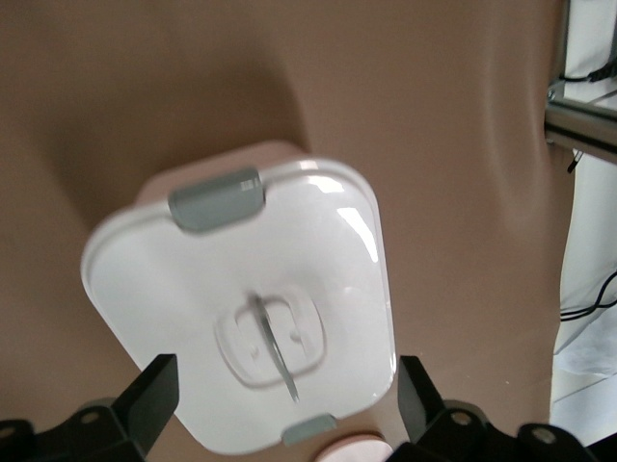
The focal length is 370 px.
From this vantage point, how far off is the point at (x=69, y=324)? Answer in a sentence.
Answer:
The estimated depth of the point at (x=69, y=324) from the camera is 46.0 cm.
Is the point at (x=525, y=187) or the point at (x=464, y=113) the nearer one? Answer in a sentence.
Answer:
Of the point at (x=464, y=113) and the point at (x=525, y=187), the one nearer the lens is the point at (x=464, y=113).
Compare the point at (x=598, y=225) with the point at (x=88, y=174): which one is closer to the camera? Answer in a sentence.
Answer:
From the camera's viewpoint, the closer of the point at (x=598, y=225) and the point at (x=88, y=174) is the point at (x=88, y=174).
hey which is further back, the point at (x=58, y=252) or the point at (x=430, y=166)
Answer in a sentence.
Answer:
Seen from the camera, of the point at (x=58, y=252) and the point at (x=430, y=166) the further one is the point at (x=430, y=166).
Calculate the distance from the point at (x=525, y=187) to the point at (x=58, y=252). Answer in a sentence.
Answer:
Going straight from the point at (x=525, y=187) to the point at (x=58, y=252) covers 61.0 cm.
